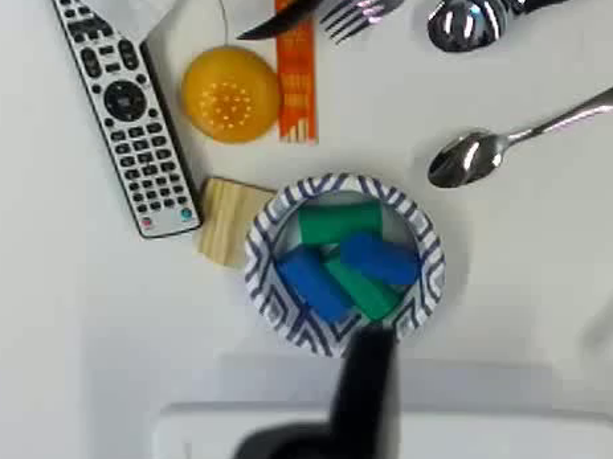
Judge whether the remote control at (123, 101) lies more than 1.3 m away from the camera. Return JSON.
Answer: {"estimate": false}
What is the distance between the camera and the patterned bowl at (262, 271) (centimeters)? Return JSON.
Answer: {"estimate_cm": 77.2}
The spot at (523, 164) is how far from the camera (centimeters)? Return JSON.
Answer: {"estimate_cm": 72.6}
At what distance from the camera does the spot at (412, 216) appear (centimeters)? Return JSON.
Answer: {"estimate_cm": 72.6}
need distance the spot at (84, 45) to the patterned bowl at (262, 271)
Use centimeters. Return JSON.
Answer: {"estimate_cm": 20.7}
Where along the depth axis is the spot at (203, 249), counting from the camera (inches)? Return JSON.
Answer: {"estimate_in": 30.9}
